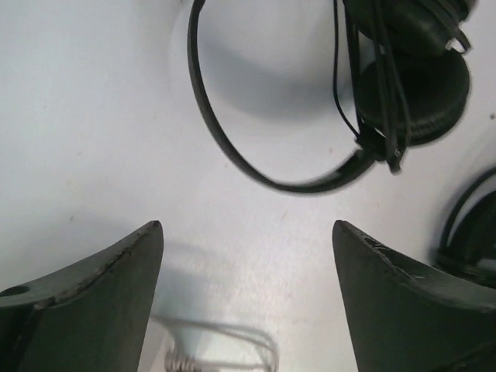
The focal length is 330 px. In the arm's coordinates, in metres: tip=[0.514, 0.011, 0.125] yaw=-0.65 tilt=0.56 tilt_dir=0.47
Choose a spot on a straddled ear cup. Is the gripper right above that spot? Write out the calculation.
Straddled ear cup: pixel (435, 77)
Going straight down, the gripper lands at: (212, 158)
Offset right in the picture ≈ 0.125 m
Offset up in the picture ≈ 0.059 m
Picture right, in the arm's axes = (cos(yaw), sin(yaw)) = (cos(-0.65), sin(-0.65)) = (0.796, -0.605)
Picture up, in the arm's axes = (-sin(yaw), cos(yaw)) = (0.605, 0.796)
Move = offset right · picture right + offset up · picture up = 0.125 · (0.796, -0.605) + 0.059 · (0.605, 0.796) = (0.135, -0.029) m
New position = tip + move = (0.514, 0.011) + (0.135, -0.029) = (0.649, -0.018) m
Length of the move = √(0.135² + (-0.029)²) = 0.138 m
Lined up (within 0.02 m)? 0.138 ≥ 0.02, so no
